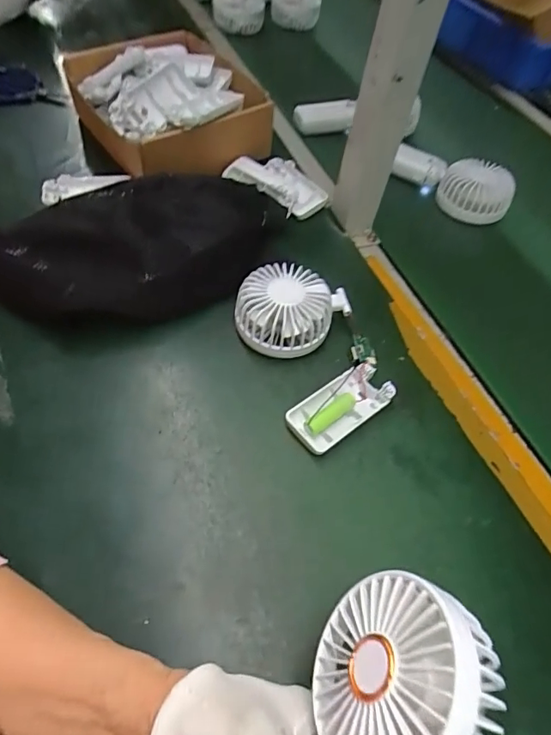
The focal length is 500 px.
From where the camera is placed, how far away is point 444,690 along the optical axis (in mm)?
197

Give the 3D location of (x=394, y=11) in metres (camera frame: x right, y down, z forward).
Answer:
(0.093, -0.278, 0.389)

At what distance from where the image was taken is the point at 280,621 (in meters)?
0.329

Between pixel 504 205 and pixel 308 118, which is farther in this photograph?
pixel 308 118

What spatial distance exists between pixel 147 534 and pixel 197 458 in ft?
0.221

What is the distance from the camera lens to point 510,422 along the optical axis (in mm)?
443

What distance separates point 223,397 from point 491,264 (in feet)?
1.770

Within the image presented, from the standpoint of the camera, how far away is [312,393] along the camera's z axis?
41.8 cm

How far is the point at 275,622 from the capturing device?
0.329m

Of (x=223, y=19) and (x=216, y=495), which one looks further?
(x=223, y=19)

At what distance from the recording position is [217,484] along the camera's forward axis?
15.09 inches

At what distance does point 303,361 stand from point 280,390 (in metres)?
0.041

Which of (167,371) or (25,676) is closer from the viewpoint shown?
(25,676)

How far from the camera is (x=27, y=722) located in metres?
0.260

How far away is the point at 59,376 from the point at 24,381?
0.094ft

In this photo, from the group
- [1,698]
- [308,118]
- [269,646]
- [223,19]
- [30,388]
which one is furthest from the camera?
[223,19]

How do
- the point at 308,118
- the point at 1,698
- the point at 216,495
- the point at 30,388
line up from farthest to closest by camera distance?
the point at 308,118
the point at 30,388
the point at 216,495
the point at 1,698

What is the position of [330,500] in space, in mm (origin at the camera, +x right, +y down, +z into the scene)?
(43, 103, 384)

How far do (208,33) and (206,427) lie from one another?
674mm

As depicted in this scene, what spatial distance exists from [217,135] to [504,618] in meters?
0.529

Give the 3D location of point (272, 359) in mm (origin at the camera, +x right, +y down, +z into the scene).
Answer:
(-3, -7, 448)

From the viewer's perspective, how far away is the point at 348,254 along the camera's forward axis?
0.550 metres

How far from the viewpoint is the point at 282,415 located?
1.343ft
